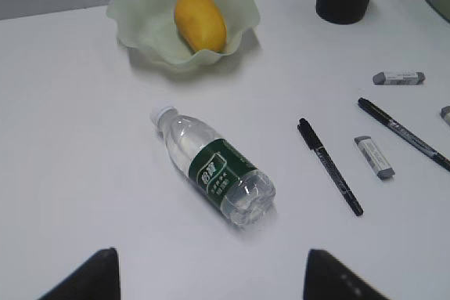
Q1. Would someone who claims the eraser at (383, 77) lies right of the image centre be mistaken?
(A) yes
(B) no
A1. B

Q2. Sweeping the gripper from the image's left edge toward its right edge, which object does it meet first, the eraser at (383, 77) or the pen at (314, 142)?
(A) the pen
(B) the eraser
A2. A

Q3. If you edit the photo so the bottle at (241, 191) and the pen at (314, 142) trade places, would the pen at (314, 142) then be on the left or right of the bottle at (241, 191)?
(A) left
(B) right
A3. A

